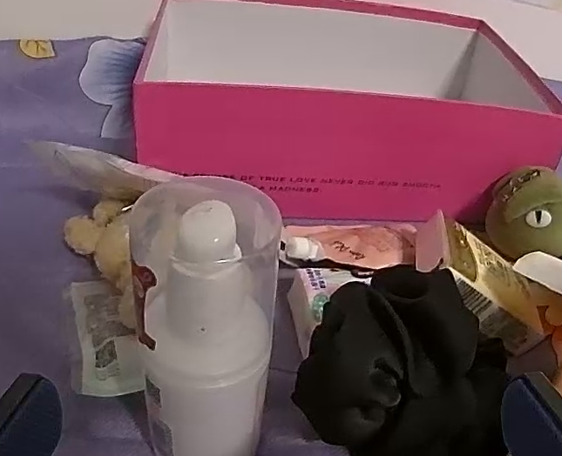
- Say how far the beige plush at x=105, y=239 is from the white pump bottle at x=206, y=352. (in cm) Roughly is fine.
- 15 cm
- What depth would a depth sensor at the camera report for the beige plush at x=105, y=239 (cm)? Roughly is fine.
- 28 cm
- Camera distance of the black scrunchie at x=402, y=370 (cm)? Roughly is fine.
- 18 cm
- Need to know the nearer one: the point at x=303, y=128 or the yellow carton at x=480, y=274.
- the yellow carton at x=480, y=274
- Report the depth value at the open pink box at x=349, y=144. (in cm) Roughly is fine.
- 32 cm
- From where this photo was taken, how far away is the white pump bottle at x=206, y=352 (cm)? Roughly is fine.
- 16 cm
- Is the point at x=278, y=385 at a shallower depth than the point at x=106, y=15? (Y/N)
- Y
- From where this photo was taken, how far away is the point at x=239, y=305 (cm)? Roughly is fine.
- 15 cm
